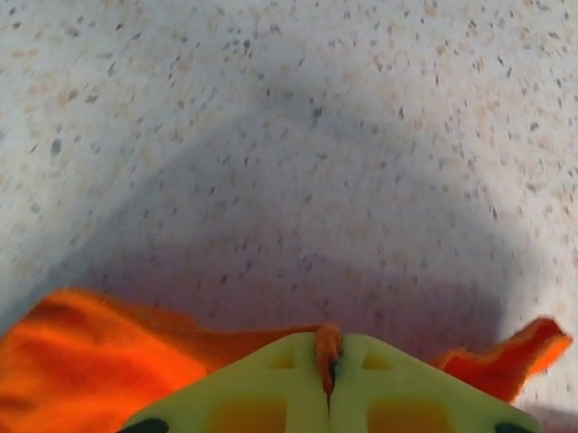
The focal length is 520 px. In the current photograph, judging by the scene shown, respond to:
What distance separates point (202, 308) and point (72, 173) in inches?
2.66

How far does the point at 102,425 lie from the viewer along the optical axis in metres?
0.18

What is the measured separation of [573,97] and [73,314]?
0.691 feet

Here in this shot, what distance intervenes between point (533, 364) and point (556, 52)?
0.13m

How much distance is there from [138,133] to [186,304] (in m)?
0.07

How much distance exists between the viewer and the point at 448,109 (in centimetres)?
20.3

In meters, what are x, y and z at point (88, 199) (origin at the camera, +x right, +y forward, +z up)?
(-0.072, 0.190, 0.006)

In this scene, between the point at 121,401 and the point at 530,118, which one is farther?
the point at 530,118

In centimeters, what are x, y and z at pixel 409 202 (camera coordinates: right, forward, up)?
(4.8, 20.3, 0.6)

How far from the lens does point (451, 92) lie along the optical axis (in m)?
0.20

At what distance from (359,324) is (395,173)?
61mm

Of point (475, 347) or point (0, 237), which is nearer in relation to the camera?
point (0, 237)

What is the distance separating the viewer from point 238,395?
72 mm

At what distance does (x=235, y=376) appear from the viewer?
7.6 centimetres

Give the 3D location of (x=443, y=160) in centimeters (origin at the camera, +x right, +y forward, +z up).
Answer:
(6.2, 20.4, 2.3)

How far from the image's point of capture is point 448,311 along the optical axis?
0.680ft

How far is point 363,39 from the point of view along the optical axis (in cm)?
19.8

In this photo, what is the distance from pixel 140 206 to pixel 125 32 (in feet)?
0.21

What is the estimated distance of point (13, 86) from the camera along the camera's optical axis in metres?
0.18

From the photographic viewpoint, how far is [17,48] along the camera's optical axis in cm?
18.4
